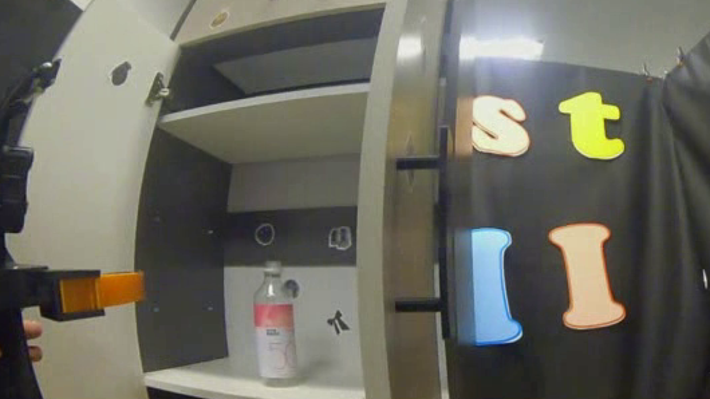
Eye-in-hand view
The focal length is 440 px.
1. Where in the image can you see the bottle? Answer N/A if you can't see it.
(273,330)
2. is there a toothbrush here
no
